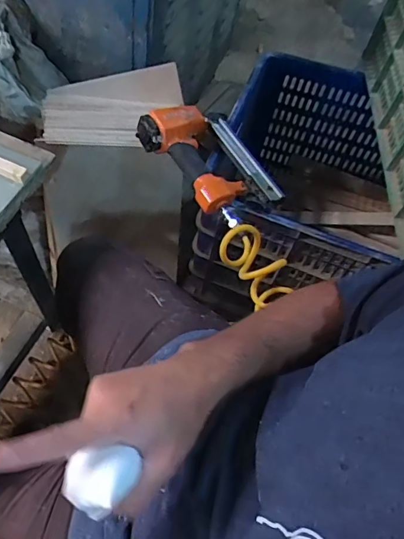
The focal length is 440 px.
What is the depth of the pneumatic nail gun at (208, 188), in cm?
71.5
